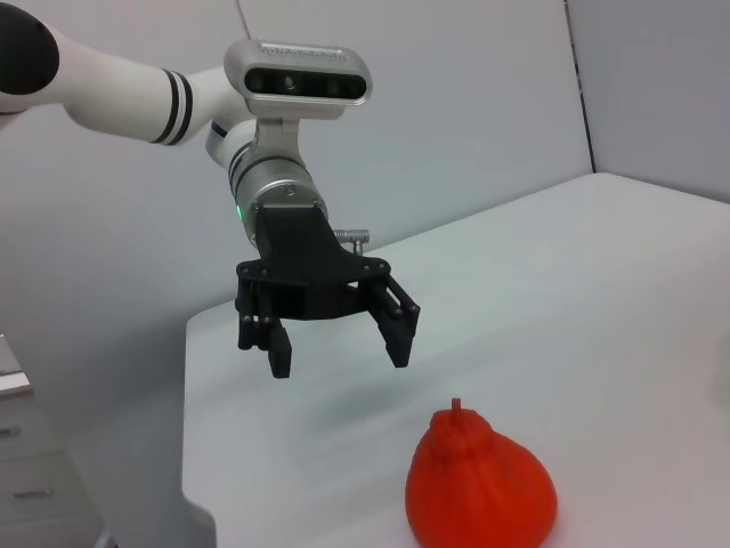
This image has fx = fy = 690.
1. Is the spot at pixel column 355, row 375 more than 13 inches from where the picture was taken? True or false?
true
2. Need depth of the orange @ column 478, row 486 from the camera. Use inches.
14.9 inches.
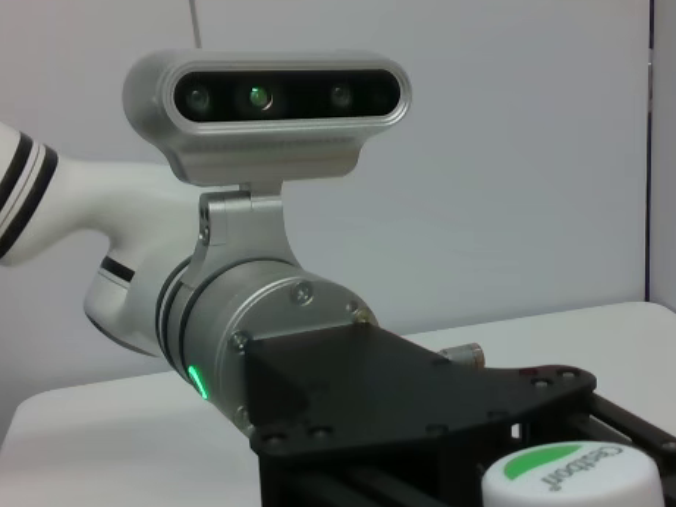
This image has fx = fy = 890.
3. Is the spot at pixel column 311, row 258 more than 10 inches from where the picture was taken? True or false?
true
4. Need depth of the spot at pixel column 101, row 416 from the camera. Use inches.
28.1 inches.
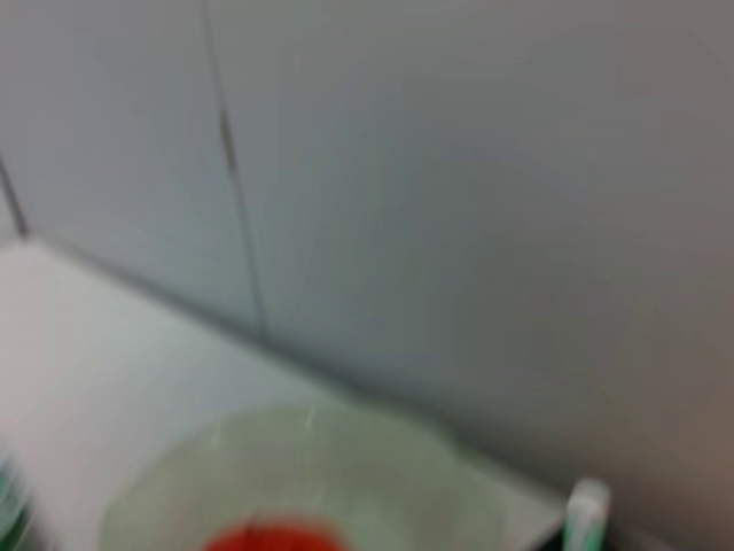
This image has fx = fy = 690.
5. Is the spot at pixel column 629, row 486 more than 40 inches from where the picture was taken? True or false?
false
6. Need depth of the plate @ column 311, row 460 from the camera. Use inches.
17.6 inches.
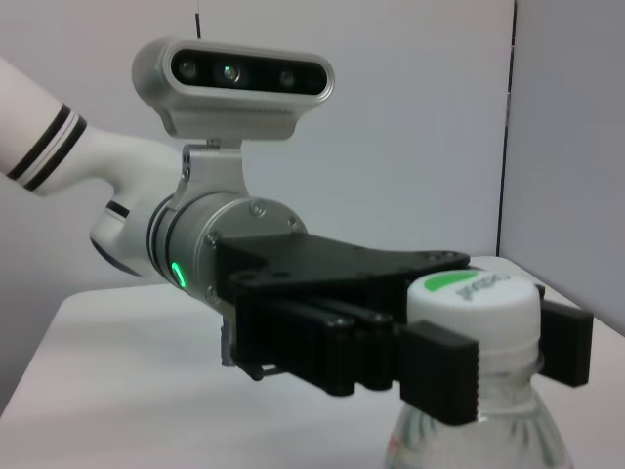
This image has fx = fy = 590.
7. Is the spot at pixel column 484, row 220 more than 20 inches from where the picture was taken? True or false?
true
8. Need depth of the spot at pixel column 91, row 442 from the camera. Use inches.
18.0 inches.
